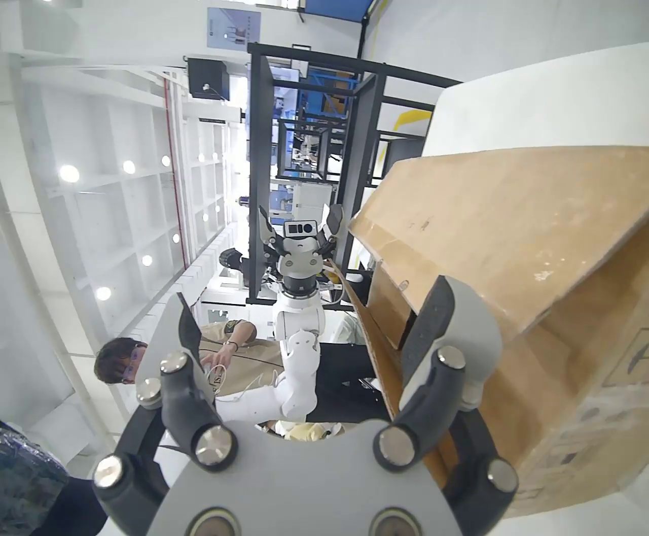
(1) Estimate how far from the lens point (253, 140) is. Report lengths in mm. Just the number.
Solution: 701
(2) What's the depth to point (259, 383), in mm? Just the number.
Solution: 978
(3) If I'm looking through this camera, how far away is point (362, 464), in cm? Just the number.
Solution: 5.7
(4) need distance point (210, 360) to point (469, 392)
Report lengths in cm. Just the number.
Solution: 110.9
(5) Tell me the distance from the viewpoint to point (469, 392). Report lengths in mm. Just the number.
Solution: 74
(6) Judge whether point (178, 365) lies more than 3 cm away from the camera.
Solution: Yep.
